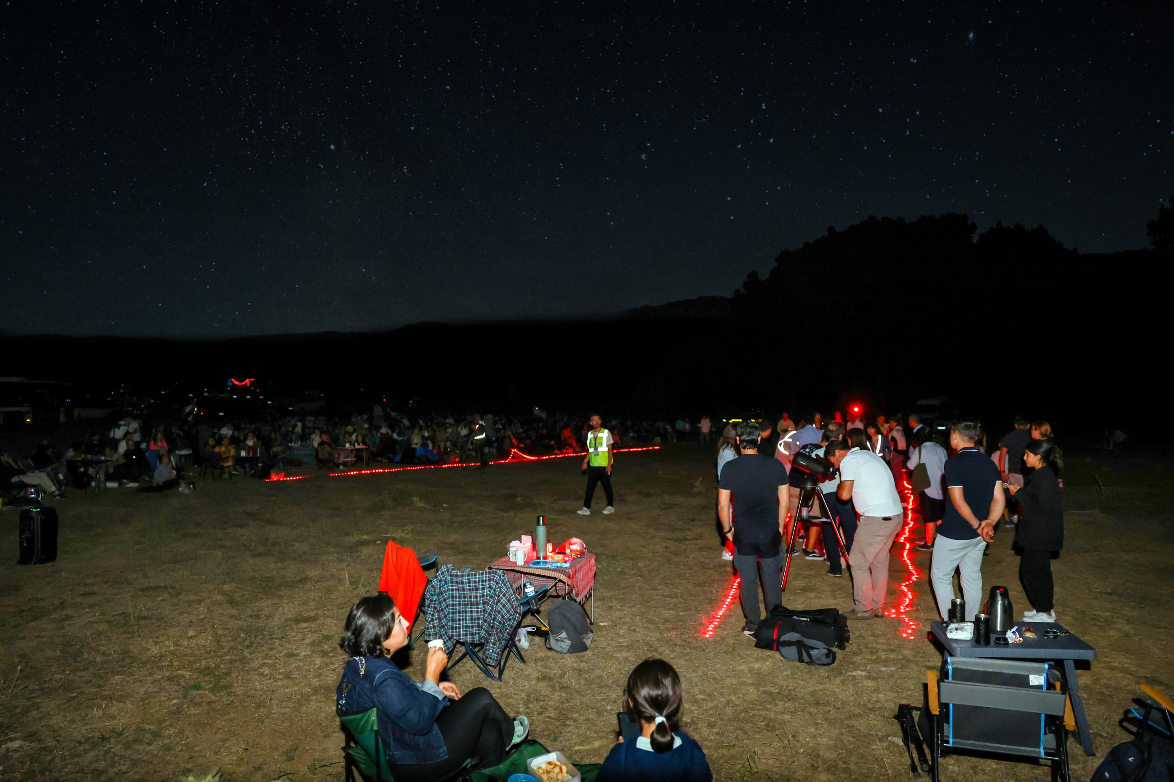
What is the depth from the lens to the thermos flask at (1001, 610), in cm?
388.1
